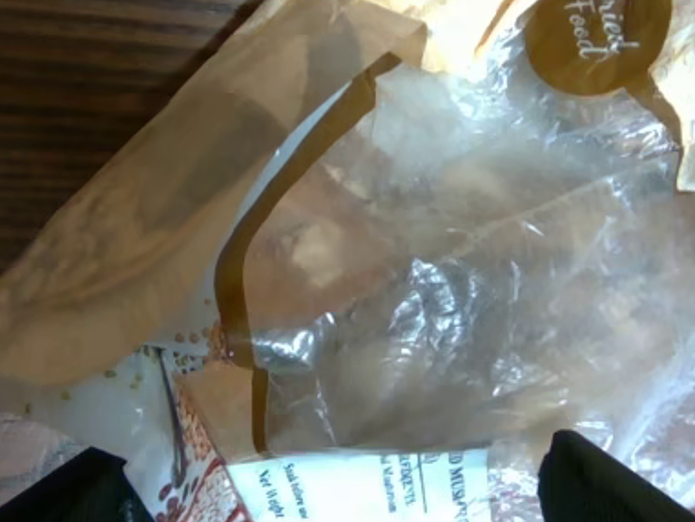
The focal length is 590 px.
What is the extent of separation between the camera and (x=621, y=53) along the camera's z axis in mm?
113

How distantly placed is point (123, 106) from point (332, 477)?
0.072 metres

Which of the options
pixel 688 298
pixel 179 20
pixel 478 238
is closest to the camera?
pixel 179 20

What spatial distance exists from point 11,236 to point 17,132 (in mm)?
18

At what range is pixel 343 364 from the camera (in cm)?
11.3

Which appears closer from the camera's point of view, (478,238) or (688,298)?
(478,238)

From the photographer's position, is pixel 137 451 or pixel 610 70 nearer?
pixel 137 451

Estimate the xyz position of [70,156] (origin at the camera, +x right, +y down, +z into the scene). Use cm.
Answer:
(-4.7, -1.8, 10.0)

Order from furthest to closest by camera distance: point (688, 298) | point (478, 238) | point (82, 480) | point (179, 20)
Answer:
point (688, 298) > point (478, 238) > point (179, 20) > point (82, 480)

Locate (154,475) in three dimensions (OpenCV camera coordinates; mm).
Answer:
(-29, 32, 90)

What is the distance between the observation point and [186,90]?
0.100 m

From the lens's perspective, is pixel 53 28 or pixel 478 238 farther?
pixel 478 238

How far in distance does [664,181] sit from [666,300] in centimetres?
3.1

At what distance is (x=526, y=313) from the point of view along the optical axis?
0.431ft

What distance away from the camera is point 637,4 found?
4.36 inches

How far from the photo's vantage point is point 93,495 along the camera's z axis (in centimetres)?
7.5

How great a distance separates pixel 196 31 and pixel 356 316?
5.8 cm

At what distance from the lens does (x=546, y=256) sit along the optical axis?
12.8cm

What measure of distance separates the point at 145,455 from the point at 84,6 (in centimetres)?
7.0

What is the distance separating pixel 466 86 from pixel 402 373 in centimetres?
5.7

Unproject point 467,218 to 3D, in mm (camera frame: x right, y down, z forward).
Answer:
(24, -9, 120)

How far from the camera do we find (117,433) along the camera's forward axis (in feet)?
0.283

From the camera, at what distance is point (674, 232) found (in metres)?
0.136
